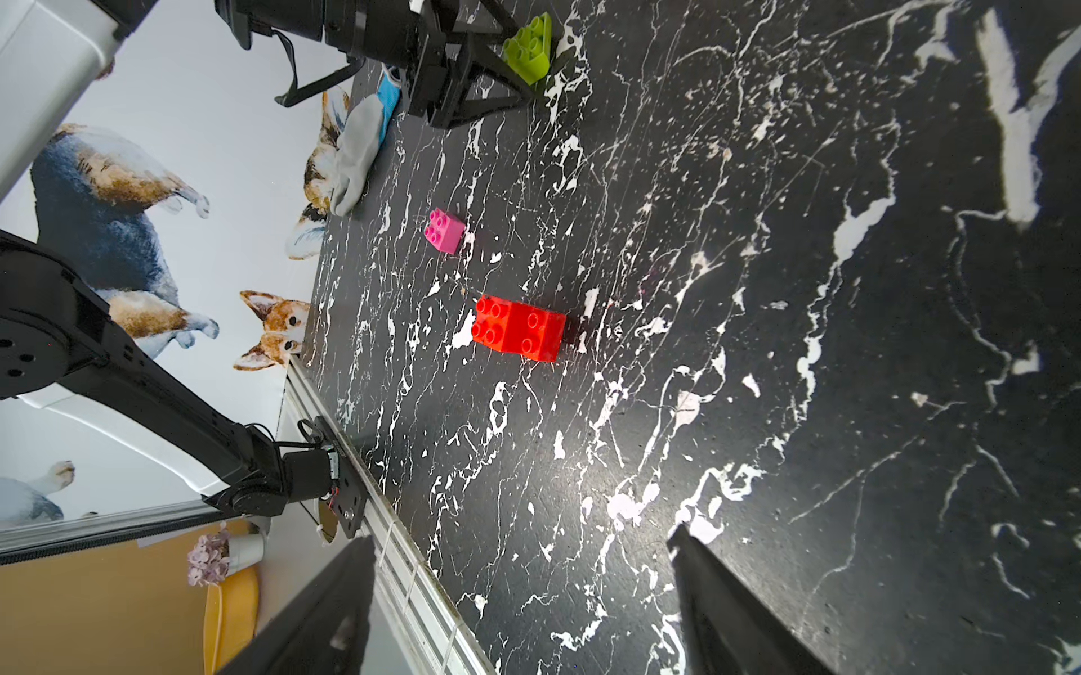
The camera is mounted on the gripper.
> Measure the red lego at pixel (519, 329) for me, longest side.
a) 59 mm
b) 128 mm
a
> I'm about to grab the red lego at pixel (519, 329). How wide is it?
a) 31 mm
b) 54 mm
a
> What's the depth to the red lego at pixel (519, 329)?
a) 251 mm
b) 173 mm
a
